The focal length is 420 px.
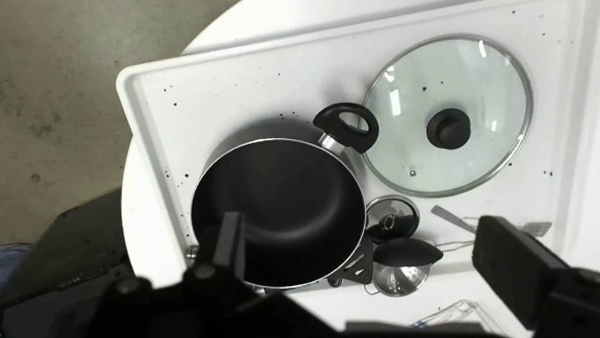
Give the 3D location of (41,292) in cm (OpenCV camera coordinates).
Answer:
(-72.8, 34.6, 114.6)

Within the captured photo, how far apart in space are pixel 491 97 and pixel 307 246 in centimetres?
36.4

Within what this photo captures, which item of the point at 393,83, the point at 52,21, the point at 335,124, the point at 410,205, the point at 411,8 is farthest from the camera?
the point at 52,21

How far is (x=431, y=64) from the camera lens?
24.01 inches

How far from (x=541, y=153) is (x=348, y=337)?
700 millimetres

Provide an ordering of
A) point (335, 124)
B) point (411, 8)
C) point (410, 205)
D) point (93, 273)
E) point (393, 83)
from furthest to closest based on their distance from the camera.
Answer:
1. point (93, 273)
2. point (410, 205)
3. point (393, 83)
4. point (411, 8)
5. point (335, 124)

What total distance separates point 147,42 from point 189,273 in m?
1.278

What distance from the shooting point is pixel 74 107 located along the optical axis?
1.330 m

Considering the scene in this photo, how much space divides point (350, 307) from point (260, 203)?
29.2 cm

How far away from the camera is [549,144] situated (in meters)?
0.673

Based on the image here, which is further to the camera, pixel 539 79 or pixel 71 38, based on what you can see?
pixel 71 38

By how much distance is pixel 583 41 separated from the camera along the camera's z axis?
0.596 metres

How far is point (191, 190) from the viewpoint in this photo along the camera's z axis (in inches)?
27.02

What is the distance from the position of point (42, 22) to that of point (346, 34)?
106.1 centimetres

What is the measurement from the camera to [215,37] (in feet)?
1.904

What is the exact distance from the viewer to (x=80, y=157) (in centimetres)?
141.0

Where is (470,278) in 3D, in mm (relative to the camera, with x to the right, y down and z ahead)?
(314, 203, 792)

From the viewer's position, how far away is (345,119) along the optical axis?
1.934ft

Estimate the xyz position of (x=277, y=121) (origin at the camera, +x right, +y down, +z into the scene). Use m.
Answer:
(-0.034, -0.071, 0.640)

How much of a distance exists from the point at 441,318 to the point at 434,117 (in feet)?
1.427

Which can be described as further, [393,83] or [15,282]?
[15,282]

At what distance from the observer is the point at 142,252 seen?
0.737 metres

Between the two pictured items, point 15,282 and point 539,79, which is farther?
point 15,282
